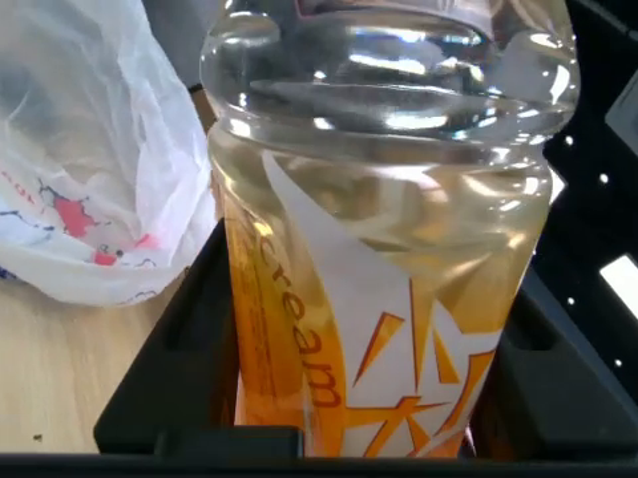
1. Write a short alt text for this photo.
A clear plastic bottle with an orange and white label is held close to the camera by a black gripper.
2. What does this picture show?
It shows a close-up of a clear bottle with a partly see-through orange label between dark gripper parts, with a white plastic bag on a light wood surface to the left.
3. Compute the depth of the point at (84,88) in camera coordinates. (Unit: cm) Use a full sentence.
In camera coordinates, the point at (84,88) has a depth of 43.9 centimeters.
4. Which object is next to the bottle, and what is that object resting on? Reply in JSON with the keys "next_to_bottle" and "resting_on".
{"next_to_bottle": "white plastic bag", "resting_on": "light wood surface"}
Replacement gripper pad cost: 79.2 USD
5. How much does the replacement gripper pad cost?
The replacement gripper pad costs 79.2 USD.
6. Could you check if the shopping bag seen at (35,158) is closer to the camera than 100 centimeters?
Yep
